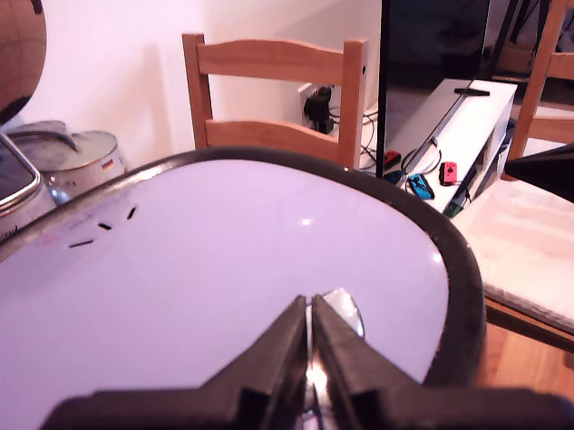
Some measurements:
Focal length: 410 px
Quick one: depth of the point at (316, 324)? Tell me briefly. About 4.4 inches.
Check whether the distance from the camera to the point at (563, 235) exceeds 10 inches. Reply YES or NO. YES.
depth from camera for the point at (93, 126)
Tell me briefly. Estimated at 26.6 inches.
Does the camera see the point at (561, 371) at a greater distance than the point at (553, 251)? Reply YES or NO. NO.
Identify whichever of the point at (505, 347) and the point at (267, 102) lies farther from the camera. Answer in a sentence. I'd go with the point at (267, 102).
